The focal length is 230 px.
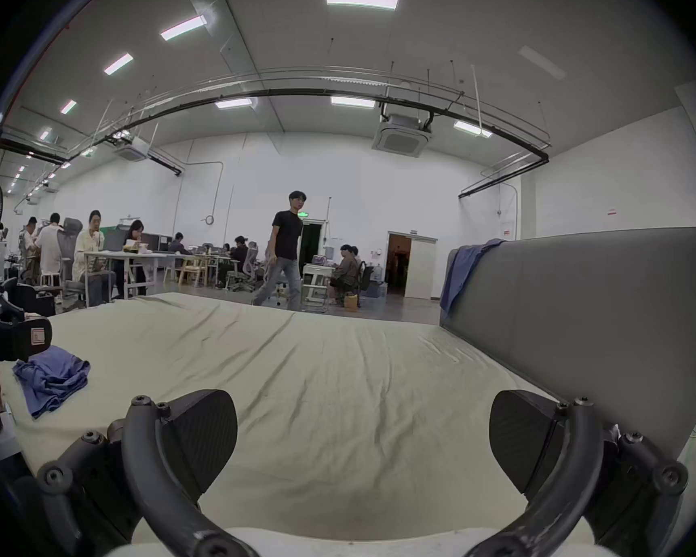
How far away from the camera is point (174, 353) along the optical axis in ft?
1.847

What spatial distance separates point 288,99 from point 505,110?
571.6cm

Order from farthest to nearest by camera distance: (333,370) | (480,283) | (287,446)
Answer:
1. (480,283)
2. (333,370)
3. (287,446)

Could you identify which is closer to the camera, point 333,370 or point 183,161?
point 333,370

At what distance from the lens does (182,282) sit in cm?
470.6

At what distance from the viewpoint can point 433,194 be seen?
711.9 centimetres

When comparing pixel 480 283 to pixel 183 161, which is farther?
pixel 183 161

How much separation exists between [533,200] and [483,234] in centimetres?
226.2

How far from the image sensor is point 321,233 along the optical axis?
23.500ft

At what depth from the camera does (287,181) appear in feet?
23.106

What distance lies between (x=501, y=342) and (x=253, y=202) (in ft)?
25.773

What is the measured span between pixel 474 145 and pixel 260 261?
7337 mm

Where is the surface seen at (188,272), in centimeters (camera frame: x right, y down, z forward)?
(-387.4, -17.3, 476.5)

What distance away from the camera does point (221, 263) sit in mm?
4796

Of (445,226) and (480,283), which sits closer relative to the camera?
(480,283)

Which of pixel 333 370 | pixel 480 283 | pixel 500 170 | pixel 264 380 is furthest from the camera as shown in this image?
pixel 500 170

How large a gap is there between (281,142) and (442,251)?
21.920 ft

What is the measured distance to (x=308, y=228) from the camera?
23.471 feet

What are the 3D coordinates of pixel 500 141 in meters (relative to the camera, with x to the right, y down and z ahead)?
(4.520, -4.221, 5.107)

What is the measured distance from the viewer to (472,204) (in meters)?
7.144

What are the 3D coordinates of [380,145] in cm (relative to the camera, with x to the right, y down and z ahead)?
(61.2, -264.8, 407.1)

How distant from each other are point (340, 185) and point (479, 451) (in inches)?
298.40

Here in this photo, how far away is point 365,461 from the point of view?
0.305m
